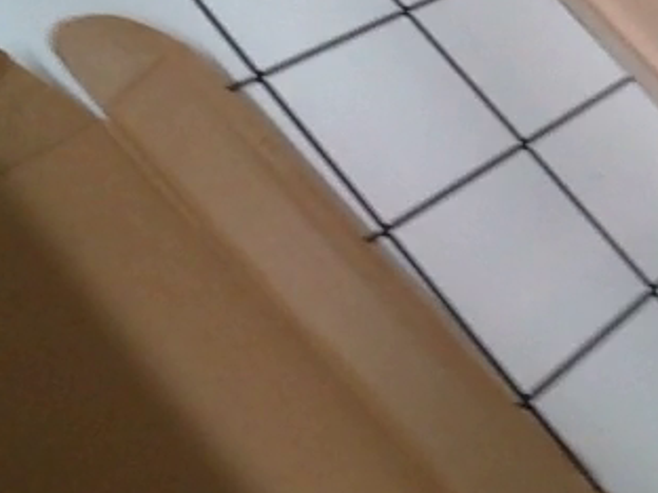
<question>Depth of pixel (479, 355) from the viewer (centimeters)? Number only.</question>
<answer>36.7</answer>
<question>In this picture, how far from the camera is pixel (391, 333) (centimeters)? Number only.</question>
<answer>36.2</answer>
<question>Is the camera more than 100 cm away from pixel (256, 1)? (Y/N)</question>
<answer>N.</answer>
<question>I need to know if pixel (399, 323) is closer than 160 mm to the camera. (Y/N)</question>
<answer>N.</answer>
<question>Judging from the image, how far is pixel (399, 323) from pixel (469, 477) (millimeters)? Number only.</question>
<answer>71</answer>
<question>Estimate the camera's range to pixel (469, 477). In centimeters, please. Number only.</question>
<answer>34.0</answer>
